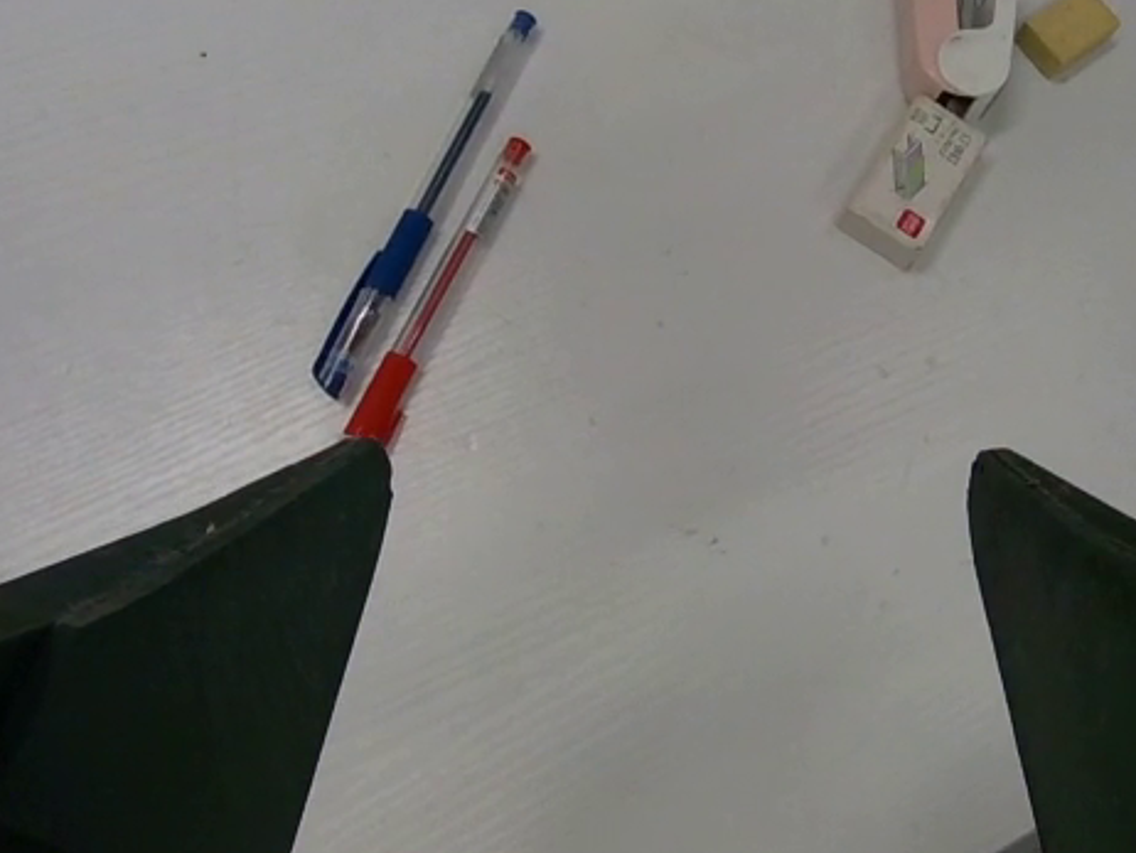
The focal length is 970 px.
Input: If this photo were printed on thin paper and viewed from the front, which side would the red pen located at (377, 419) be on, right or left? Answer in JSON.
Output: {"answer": "left"}
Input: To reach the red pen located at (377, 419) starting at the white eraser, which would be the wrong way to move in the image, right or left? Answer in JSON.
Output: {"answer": "right"}
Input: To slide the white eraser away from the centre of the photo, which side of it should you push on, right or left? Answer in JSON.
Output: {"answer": "left"}
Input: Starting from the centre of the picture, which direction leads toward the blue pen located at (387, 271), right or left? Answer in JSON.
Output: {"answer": "left"}
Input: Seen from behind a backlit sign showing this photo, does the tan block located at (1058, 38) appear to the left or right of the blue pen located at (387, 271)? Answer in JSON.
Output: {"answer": "left"}
